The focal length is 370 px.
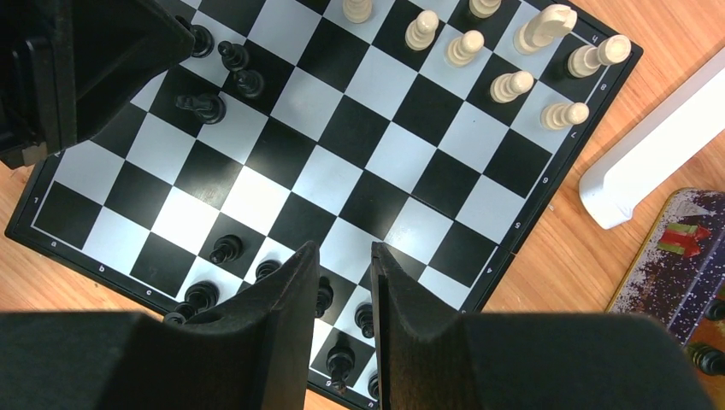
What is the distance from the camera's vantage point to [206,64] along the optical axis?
0.686 ft

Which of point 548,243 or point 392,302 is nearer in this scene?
point 392,302

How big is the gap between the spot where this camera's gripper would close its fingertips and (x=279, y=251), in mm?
86

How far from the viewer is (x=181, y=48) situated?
16.7 centimetres

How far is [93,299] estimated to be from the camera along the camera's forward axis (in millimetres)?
243

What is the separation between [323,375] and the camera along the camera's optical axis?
236 millimetres

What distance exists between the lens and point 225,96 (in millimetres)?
212

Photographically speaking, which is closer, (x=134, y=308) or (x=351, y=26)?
(x=351, y=26)

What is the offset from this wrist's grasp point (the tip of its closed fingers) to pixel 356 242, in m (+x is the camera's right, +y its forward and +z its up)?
(0.005, 0.075, -0.004)

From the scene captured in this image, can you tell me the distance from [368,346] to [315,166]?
0.12 m

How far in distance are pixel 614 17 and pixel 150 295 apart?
1.097 ft

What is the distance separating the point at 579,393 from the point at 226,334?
0.130 ft

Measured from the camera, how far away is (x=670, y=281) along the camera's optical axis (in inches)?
8.48

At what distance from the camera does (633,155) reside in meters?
0.22

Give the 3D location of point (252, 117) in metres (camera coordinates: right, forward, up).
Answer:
(-0.062, 0.213, 0.050)

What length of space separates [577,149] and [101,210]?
11.37 inches

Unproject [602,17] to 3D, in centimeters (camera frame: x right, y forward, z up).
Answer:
(15.0, 22.5, 11.5)

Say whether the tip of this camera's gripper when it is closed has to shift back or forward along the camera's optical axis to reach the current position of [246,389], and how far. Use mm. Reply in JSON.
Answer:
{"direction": "back", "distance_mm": 90}

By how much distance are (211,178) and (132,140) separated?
5.0 centimetres

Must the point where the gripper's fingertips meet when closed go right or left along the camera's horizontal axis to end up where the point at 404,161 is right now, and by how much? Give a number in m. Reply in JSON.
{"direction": "right", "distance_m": 0.033}

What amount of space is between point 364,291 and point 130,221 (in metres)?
0.15

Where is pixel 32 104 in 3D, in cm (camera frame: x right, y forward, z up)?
(-9.4, 10.6, 2.9)

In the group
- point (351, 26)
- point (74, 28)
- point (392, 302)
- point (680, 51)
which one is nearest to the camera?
point (392, 302)

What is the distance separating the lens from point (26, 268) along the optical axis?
24.0 cm

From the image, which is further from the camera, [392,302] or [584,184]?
[584,184]

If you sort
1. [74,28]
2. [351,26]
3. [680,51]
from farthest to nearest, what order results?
[680,51] > [351,26] > [74,28]

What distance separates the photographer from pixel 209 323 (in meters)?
0.07
